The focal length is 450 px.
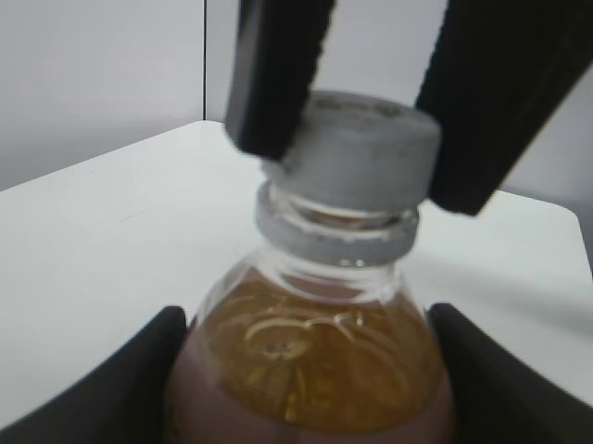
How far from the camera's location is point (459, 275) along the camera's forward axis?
38.8cm

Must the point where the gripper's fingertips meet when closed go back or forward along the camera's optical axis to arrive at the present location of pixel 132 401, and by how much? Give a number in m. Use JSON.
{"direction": "back", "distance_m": 0.035}

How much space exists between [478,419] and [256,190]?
0.41m

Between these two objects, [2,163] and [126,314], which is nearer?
[126,314]

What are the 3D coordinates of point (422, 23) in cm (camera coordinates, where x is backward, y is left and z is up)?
(-52.0, -14.3, 20.8)

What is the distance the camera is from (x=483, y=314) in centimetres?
34.6

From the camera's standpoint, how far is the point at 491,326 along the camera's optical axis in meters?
0.34

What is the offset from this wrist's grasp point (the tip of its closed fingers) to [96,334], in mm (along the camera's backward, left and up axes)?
(-169, 128, -45)

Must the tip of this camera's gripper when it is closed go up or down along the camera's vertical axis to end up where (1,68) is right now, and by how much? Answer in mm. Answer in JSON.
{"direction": "up", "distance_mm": 174}

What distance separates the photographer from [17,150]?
505 millimetres

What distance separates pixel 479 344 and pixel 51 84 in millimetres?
543

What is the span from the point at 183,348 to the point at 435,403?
0.06 m

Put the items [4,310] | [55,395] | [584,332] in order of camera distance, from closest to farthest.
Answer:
1. [55,395]
2. [4,310]
3. [584,332]

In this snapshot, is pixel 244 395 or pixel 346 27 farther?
pixel 346 27

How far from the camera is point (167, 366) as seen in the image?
0.334 feet

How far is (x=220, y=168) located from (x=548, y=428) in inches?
19.05

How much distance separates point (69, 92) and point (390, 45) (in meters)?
0.38

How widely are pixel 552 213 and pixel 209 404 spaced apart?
0.52 metres

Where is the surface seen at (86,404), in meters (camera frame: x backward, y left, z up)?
(-0.077, 0.035, -0.033)

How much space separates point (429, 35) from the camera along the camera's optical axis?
1.711ft

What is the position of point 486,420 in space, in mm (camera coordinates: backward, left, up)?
(-85, -35, -40)

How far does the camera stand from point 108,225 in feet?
1.31

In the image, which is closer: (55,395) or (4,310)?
(55,395)

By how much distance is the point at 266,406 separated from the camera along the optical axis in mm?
88

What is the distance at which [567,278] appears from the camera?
0.40m

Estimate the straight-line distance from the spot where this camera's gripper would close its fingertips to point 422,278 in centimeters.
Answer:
27.9

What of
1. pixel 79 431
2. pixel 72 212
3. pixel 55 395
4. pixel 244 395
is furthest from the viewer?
pixel 72 212
